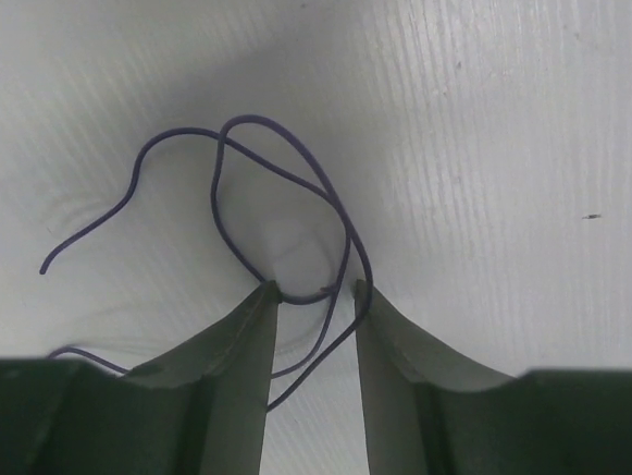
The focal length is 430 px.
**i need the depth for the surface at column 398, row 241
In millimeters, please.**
Maybe 145 millimeters.

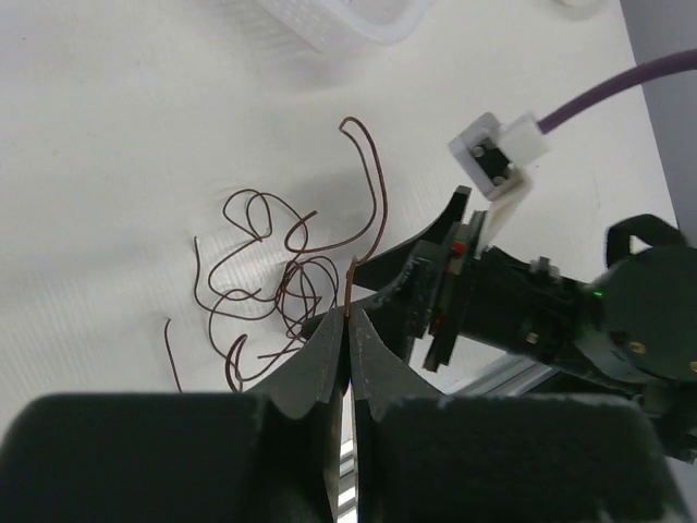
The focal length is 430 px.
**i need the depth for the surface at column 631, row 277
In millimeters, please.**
Maybe 176 millimeters.

